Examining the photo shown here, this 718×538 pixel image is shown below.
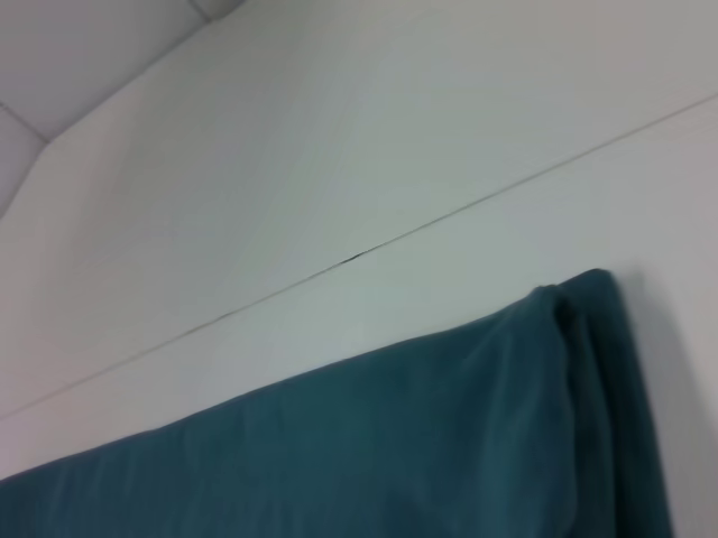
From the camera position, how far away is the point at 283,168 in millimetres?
542

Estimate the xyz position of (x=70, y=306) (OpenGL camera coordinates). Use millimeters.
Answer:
(-277, -32, -643)

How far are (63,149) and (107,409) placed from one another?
0.67 metres

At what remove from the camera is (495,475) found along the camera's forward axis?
252 mm

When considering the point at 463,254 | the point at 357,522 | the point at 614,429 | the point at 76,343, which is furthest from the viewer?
the point at 76,343

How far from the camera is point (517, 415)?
257 millimetres

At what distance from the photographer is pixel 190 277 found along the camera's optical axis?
0.53 m

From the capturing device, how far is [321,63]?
62.0cm

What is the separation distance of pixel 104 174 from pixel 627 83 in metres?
0.66

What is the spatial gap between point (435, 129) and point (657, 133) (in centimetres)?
15.2

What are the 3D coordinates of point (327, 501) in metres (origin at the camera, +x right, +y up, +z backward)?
(-0.017, -0.102, -0.305)

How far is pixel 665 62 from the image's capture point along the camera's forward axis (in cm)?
34.4

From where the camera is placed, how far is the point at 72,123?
1.08m

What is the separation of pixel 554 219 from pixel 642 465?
5.21 inches

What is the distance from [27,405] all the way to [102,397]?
0.386 feet

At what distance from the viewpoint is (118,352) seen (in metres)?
0.53

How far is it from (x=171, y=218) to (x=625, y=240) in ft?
1.44

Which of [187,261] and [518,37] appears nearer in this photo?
[518,37]

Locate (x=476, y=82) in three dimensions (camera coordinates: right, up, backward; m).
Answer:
(0.072, 0.123, -0.441)

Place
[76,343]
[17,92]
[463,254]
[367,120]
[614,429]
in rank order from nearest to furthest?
1. [614,429]
2. [463,254]
3. [367,120]
4. [76,343]
5. [17,92]

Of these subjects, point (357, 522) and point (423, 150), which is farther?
point (423, 150)

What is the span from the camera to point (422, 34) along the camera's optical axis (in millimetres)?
531

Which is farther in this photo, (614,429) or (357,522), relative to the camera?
(357,522)
